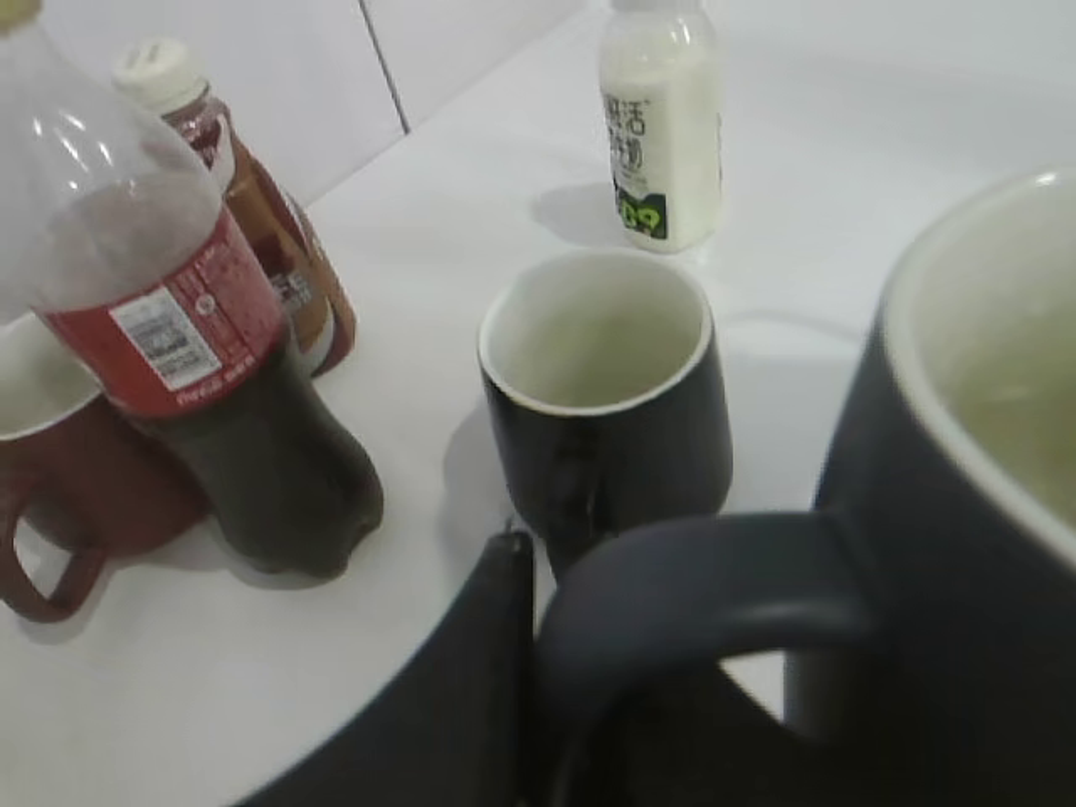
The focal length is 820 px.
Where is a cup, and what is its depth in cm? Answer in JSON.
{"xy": [599, 343], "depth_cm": 31.9}
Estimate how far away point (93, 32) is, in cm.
40.5
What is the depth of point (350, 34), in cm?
50.4
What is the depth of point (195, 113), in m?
0.33
